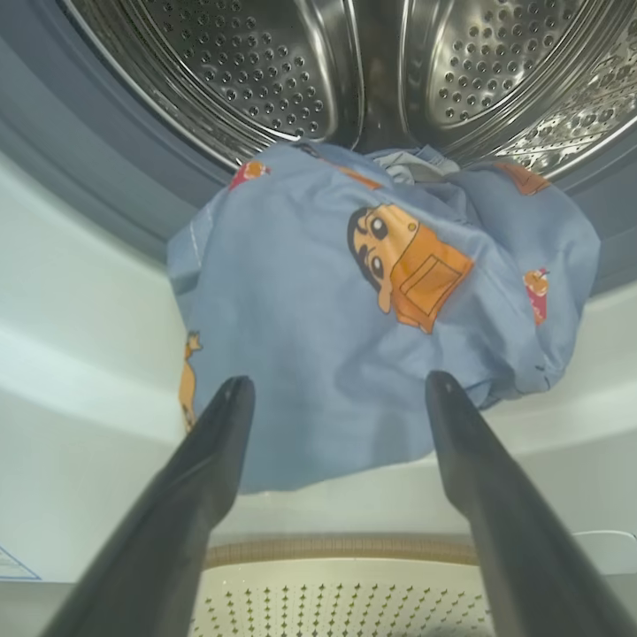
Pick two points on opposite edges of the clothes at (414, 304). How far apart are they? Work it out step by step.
Physical size ≈ 14.3 cm
Edges: (184, 324), (591, 290)
Apparent size = √((591 - 184)² + (324 - 290)²) = 408 px
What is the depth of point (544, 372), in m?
0.146
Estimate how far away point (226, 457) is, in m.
0.076
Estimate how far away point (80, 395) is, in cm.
19.0
